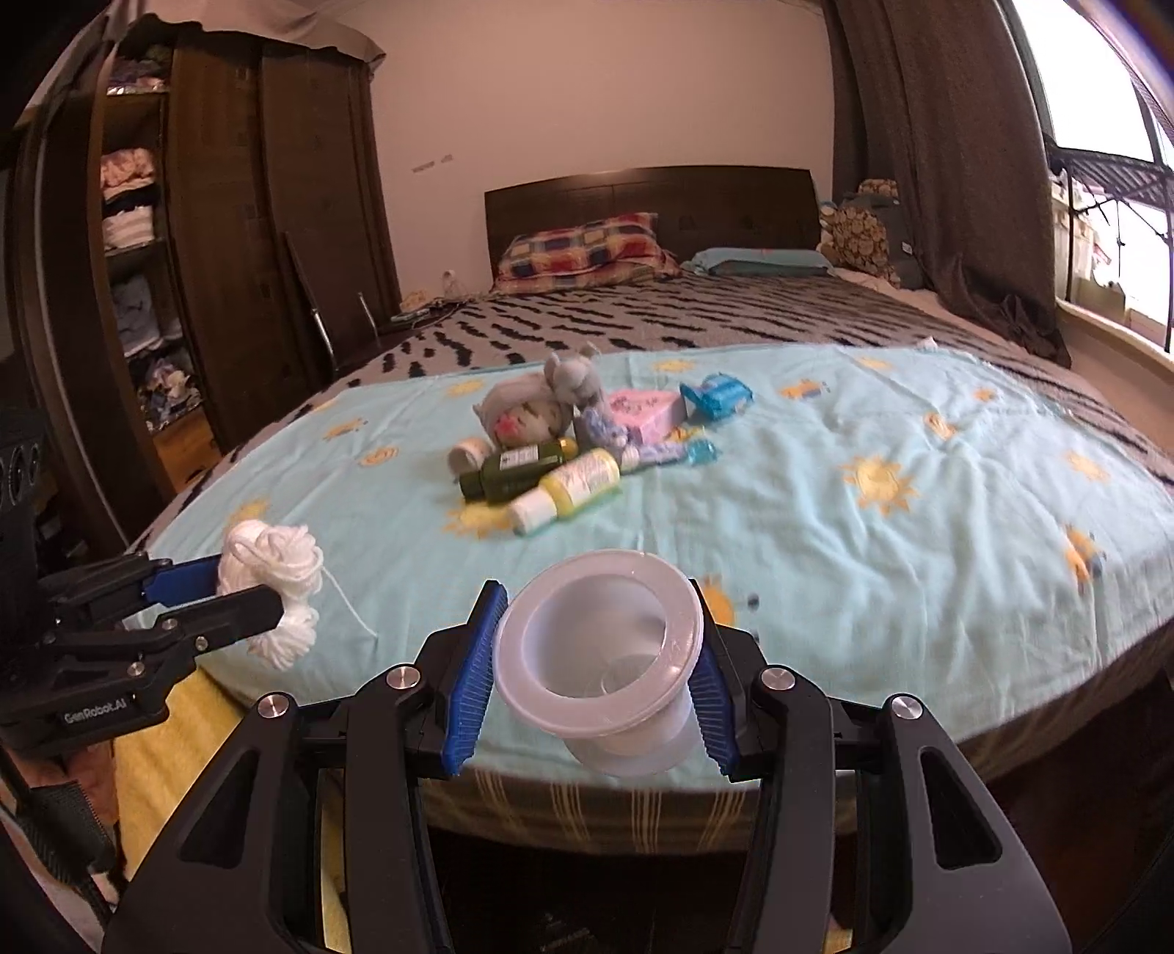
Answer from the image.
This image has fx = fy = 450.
### How wide does the hand have to open to take the yellow bottle @ (569, 488)? Reply in plain English.
About 0.031 m.

### Tell me the distance from the viewpoint to the green bottle @ (515, 472). Reply in plain English.
Its depth is about 0.325 m.

### Depth check: which is nearer the camera, the wardrobe @ (307, 166) or the yellow bottle @ (569, 488)? Reply in plain English.
The yellow bottle is the nearer one.

